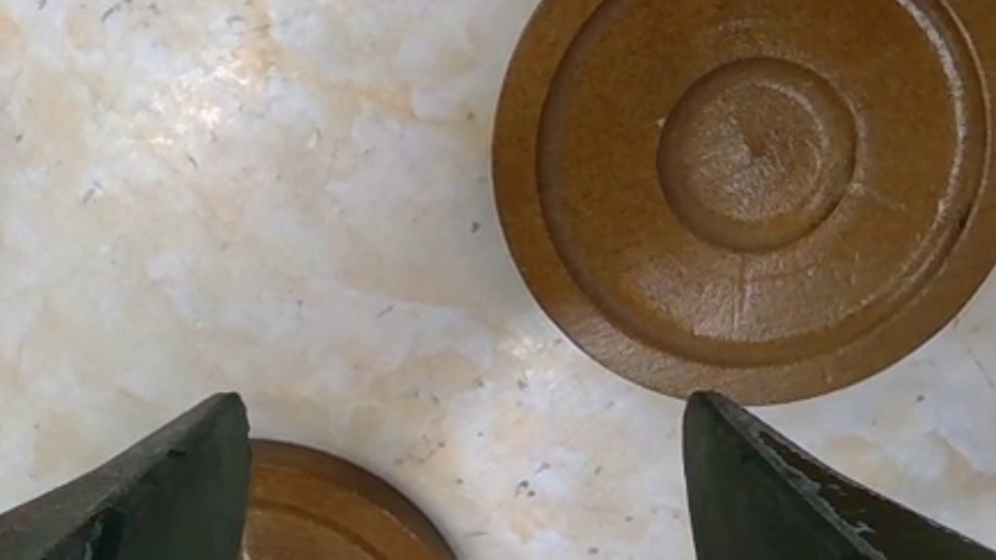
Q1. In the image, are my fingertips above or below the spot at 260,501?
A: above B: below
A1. A

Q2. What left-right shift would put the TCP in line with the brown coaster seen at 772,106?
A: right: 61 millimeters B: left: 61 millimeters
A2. A

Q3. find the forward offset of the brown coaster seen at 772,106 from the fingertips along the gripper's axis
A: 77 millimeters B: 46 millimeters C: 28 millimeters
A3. A

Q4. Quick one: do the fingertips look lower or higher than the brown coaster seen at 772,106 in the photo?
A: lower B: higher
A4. A

